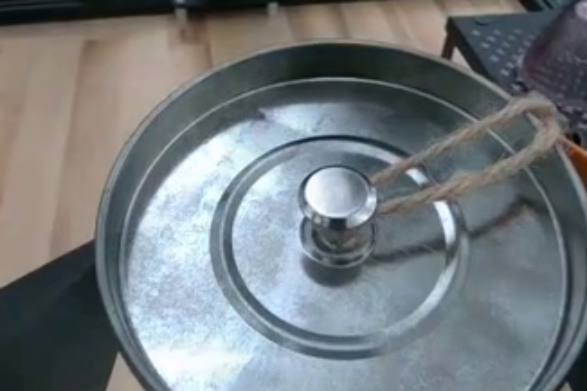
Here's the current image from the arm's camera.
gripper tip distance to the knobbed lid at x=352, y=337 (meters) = 0.023
